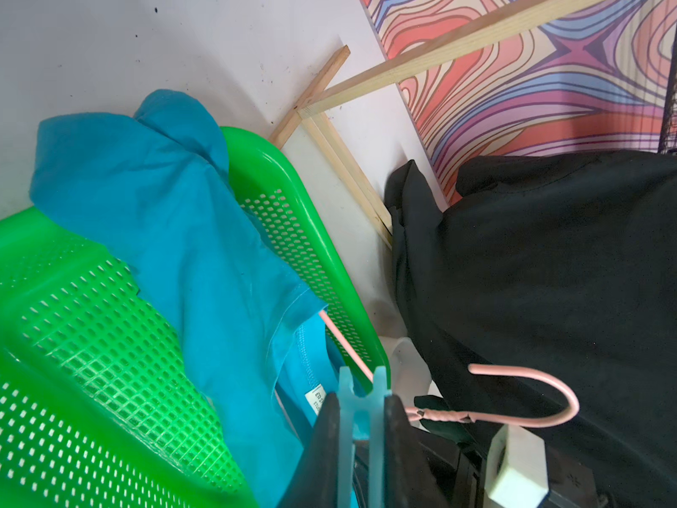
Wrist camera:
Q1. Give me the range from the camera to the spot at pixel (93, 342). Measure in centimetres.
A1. 25.0 centimetres.

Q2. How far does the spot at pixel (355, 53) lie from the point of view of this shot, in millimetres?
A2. 461 millimetres.

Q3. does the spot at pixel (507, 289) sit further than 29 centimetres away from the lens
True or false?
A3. True.

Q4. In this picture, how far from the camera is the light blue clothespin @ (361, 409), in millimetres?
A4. 87 millimetres.

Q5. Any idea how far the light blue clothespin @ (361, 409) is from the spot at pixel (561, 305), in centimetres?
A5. 36.9 centimetres.

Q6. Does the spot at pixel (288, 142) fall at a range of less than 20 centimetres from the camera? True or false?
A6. False.

